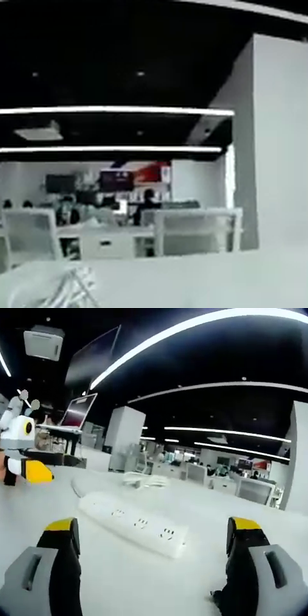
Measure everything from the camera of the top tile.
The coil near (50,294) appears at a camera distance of 37 cm.
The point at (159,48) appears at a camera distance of 362 cm.
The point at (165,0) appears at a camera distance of 287 cm.
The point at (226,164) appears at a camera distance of 499 cm.
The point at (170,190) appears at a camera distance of 519 cm.
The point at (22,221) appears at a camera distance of 216 cm.
